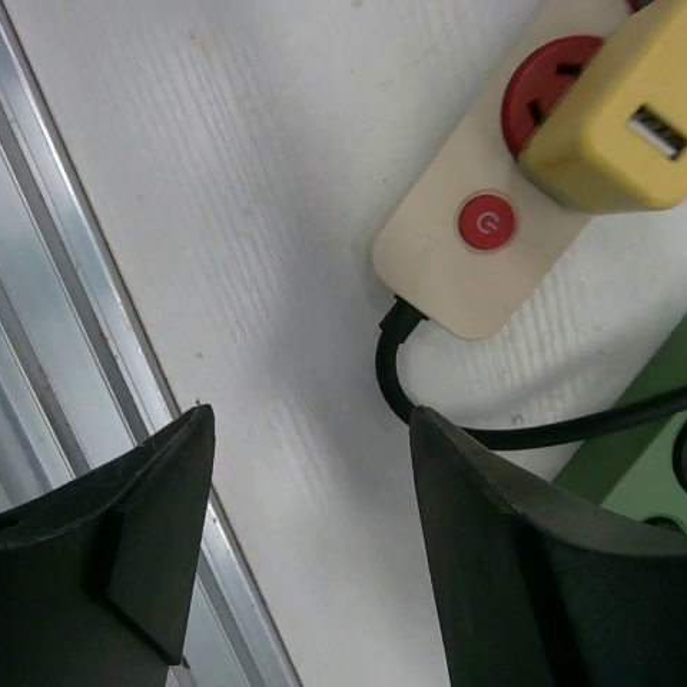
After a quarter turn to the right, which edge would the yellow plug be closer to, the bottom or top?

bottom

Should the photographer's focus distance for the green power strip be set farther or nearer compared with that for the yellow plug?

farther

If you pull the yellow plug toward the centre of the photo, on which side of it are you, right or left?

left

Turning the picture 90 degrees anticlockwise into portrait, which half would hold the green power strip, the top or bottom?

top

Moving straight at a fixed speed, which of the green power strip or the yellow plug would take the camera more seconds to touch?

the green power strip

